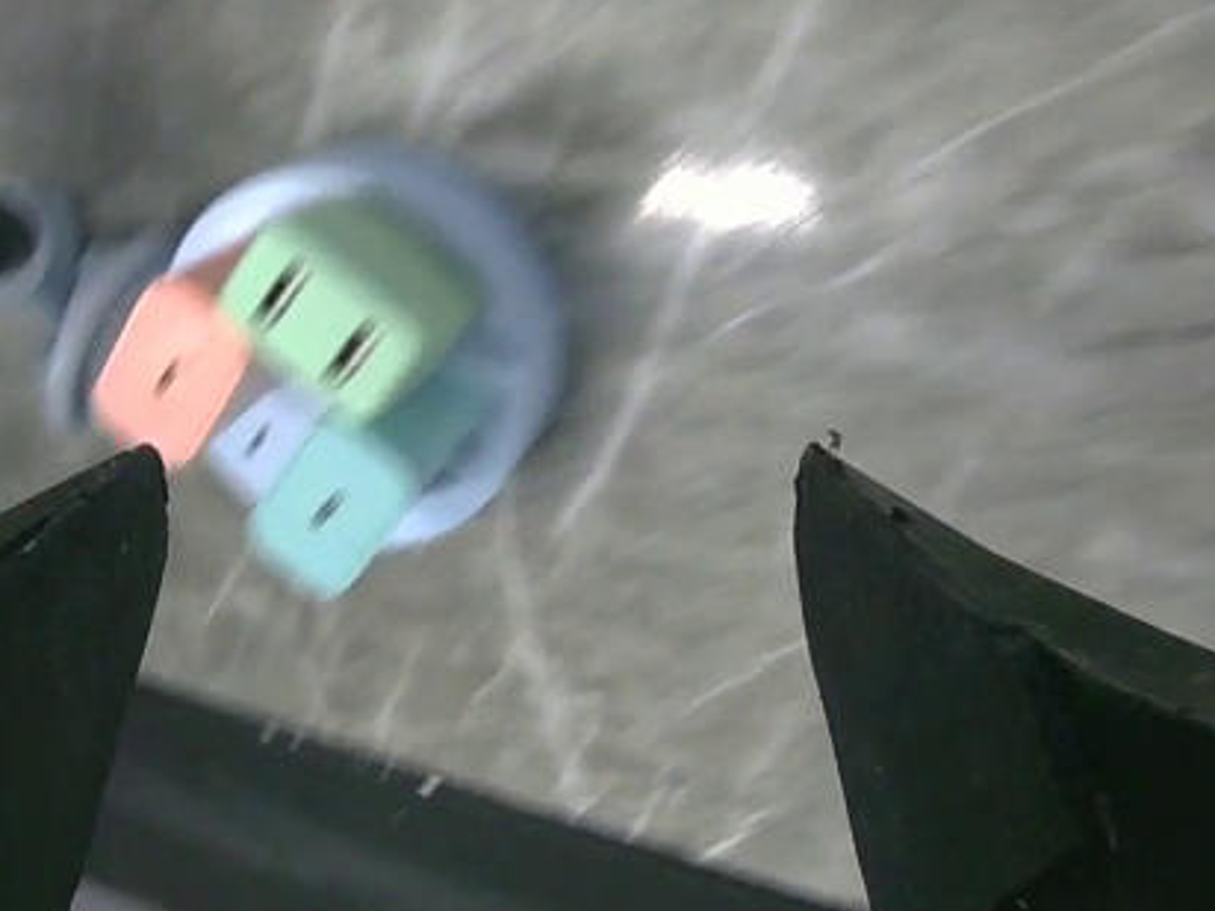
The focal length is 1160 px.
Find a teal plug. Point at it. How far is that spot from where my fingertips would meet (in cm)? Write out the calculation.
Where the fingertips would meet: pixel (473, 480), depth: about 14.9 cm
Teal plug: pixel (346, 490), depth: about 24.7 cm
Ahead = object depth - fingertip depth = 24.7 - 14.9 = 9.8 cm
Right of the fingertips: about -3.0 cm
Down from the fingertips: about 1.5 cm
Distance = sqrt(ahead^2 + right^2 + down^2) = sqrt(9.8^2 + (-3.0)^2 + 1.5^2) = 10.4 cm
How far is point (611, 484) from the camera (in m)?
0.305
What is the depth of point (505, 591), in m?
0.334
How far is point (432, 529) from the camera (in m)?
0.291
